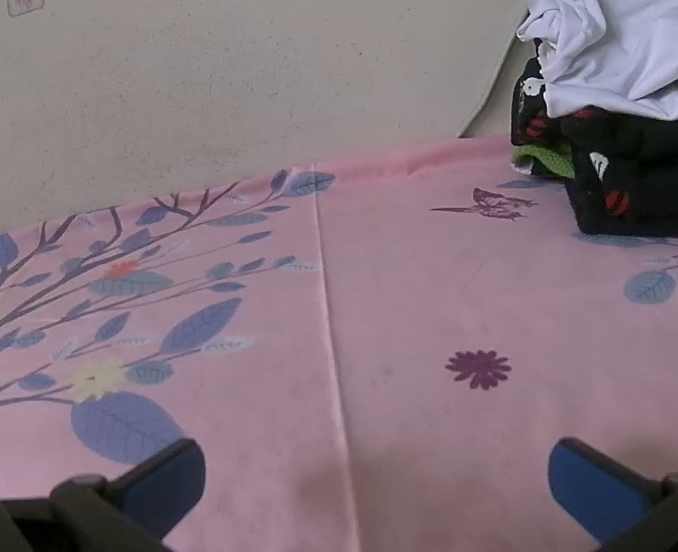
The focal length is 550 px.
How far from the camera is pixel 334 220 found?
351 millimetres

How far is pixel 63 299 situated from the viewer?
31.2 cm

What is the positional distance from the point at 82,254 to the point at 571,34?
36.9 cm

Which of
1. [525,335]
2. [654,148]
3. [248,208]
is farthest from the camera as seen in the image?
[248,208]

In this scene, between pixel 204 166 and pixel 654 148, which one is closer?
pixel 654 148

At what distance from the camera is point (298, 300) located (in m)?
0.26

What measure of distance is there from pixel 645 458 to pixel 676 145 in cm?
21.0

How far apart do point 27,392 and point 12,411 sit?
0.045 ft

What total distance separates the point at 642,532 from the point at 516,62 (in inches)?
17.91

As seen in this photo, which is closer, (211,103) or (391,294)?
(391,294)

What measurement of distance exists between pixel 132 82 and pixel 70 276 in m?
0.17

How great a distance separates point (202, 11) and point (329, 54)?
0.363 ft

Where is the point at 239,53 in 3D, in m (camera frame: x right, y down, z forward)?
(-0.082, -0.180, 0.416)

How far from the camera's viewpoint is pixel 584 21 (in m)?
0.30

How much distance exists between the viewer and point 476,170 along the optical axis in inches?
16.79

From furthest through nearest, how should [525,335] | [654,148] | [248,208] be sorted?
[248,208] → [654,148] → [525,335]

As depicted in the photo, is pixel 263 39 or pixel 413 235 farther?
pixel 263 39

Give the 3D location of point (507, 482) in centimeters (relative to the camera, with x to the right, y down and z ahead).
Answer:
(4.9, 6.1, 15.0)

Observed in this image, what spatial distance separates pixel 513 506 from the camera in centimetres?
14.1

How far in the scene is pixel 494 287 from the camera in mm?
253

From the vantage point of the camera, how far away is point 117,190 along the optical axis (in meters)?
0.44

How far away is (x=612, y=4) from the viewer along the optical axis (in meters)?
0.31

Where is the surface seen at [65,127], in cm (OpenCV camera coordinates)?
(-23.0, -12.7, 41.2)
